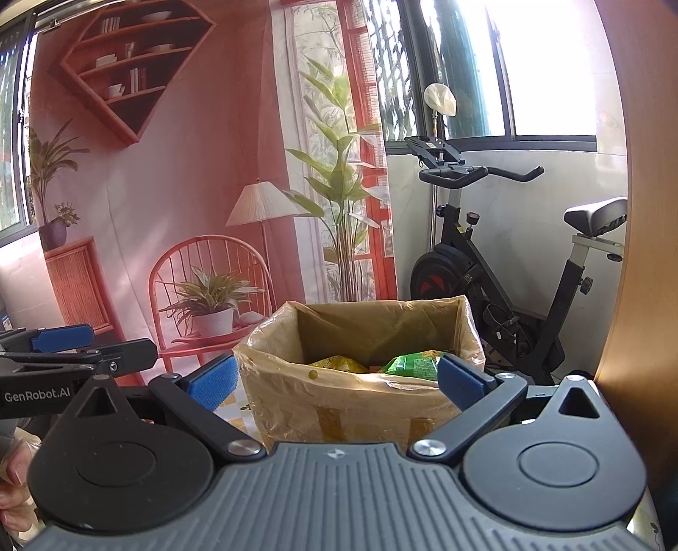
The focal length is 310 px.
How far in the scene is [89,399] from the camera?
64 mm

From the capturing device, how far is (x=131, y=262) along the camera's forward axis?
31.56 inches

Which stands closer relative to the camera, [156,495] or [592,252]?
[156,495]

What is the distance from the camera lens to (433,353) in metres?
0.393

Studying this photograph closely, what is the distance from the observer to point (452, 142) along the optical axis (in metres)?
1.520

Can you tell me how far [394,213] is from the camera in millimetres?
1533

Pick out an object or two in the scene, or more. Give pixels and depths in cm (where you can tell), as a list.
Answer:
- exercise bike [483,267]: 111.3 cm
- cardboard box [352,402]: 32.8 cm
- green snack pack [412,364]: 37.0 cm
- yellow snack pack [340,364]

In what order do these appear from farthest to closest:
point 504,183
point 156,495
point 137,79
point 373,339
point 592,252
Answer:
point 504,183 > point 592,252 > point 137,79 > point 373,339 > point 156,495

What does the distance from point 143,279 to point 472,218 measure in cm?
114.8

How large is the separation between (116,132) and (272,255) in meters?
0.641

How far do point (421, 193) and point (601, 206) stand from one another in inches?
42.06

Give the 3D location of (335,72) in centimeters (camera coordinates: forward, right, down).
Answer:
(92.8, -0.3, -71.9)

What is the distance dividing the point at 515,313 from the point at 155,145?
1293 millimetres

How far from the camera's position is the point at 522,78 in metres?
1.032

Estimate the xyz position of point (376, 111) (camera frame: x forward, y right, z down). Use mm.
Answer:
(1018, 142, -603)

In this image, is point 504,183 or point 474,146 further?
point 474,146

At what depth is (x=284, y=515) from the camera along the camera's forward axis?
0.040m

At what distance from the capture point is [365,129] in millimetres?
1024
